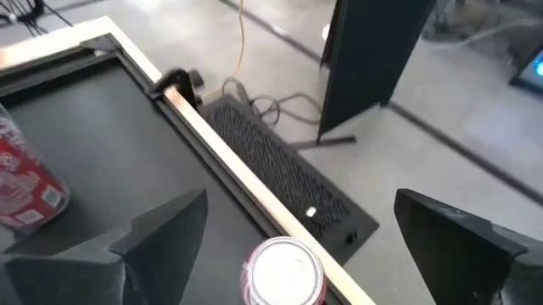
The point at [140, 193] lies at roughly 0.364 m from the camera.
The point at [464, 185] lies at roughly 1.415 m from the camera.
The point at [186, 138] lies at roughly 0.406 m from the camera.
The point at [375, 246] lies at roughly 1.185 m from the camera.
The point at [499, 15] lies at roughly 2.371 m from the camera.
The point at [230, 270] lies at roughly 0.314 m from the camera.
